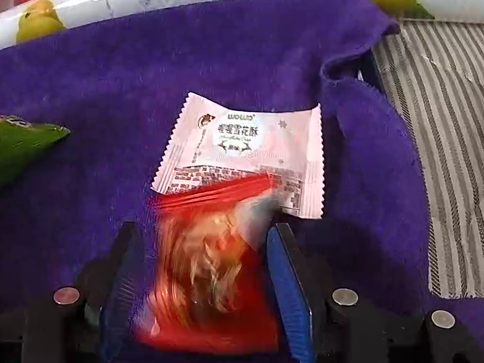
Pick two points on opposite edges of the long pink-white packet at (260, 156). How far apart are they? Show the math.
Real span: about 7.5 cm
Opposite edges: (167, 147), (322, 163)
Span in pixels = sqrt((322 - 167)^2 + (163 - 147)^2) = 156 px
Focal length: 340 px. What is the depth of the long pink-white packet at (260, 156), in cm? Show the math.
Depth = focal length * real span / span in pixels = 340 * 7.5 / 156 = 16.3 cm
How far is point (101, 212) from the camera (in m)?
0.17
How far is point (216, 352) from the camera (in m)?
0.11
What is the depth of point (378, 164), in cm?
12.5
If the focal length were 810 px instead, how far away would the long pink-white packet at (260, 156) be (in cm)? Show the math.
Depth = focal length * real span / span in pixels = 810 * 7.5 / 156 = 38.9 cm
